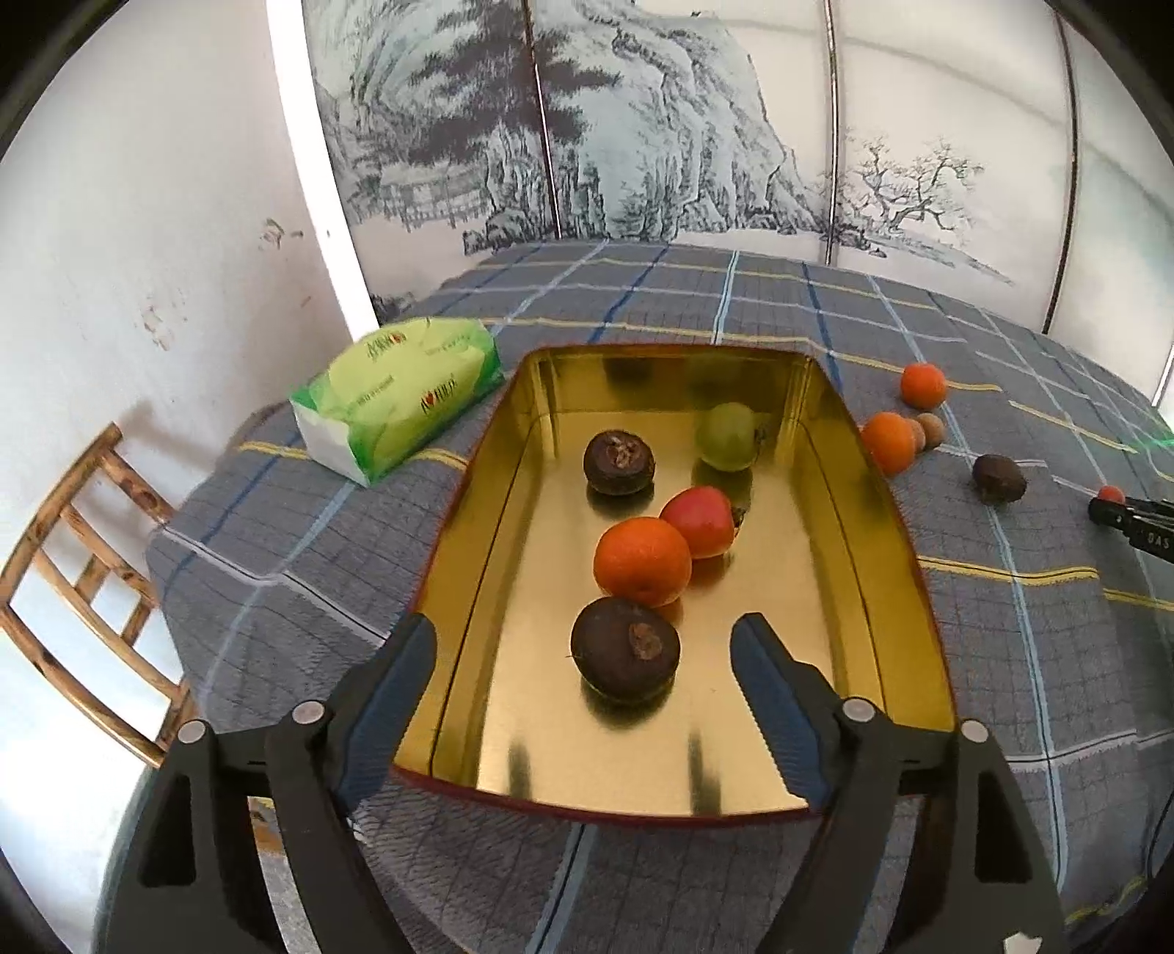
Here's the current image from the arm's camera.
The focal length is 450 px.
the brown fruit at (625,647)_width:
3.9 centimeters.
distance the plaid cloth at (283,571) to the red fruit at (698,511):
20.8 centimeters.
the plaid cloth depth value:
19.6 centimeters.
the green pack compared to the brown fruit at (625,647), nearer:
The brown fruit.
